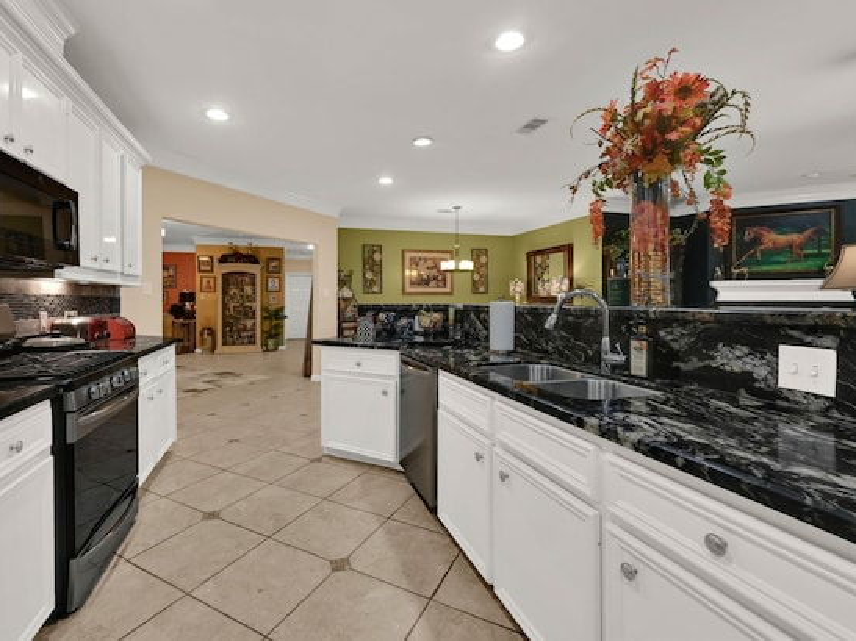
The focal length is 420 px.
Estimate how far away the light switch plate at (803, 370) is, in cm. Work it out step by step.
Endpoints: (777, 370), (837, 370)
Actual size ~ 16.4 cm
Apparent size = 837 - 777 = 60 px
Depth = focal length * actual size / apparent size = 420 * 16.4 / 60 = 114.8 cm
